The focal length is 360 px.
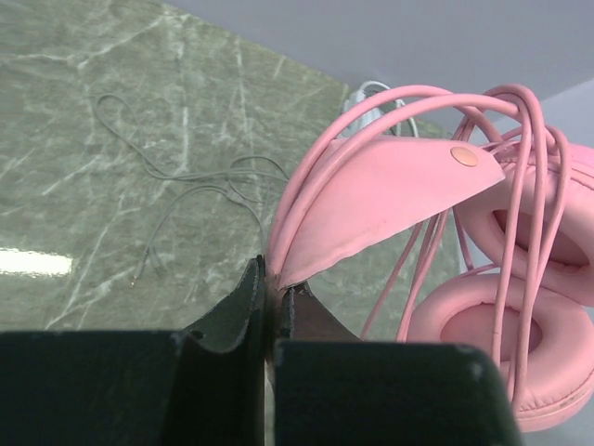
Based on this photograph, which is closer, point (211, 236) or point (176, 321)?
point (176, 321)

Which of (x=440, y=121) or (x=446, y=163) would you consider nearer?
(x=446, y=163)

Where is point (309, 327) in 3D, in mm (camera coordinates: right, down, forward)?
(3, 22, 80)

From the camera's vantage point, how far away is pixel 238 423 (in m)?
0.066

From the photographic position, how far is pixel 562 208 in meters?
0.161

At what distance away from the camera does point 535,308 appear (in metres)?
0.204

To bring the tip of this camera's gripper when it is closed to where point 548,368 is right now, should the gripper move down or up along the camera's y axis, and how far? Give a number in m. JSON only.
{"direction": "down", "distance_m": 0.054}

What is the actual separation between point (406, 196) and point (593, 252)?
4.84 inches

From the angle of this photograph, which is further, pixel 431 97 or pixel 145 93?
pixel 145 93

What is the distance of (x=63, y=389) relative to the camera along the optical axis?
0.031 meters

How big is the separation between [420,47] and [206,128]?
0.412 metres

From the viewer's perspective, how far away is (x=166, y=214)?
0.497 meters

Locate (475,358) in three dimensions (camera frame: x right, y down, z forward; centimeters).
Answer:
(1.7, 1.2, 3.3)

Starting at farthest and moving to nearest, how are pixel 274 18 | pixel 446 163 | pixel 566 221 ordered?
pixel 274 18
pixel 566 221
pixel 446 163

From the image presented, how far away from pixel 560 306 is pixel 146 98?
531mm

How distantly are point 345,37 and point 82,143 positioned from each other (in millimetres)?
459

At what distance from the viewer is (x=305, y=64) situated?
0.698 metres

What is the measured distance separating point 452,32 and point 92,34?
565 mm

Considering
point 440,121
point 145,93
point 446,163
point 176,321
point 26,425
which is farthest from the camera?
point 440,121

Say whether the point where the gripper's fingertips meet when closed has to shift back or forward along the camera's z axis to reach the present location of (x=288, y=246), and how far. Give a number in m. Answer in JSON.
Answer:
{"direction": "back", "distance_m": 0.027}

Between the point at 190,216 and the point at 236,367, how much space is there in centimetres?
49.1

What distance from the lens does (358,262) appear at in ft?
2.188

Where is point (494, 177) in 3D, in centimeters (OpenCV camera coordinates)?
(7.3, -1.7, 13.2)

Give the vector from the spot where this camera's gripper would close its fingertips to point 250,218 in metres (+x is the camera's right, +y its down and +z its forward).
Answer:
(-0.065, -0.028, 0.417)

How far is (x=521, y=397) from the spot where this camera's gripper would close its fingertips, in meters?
0.135

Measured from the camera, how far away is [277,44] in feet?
2.134

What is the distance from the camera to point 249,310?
0.089m
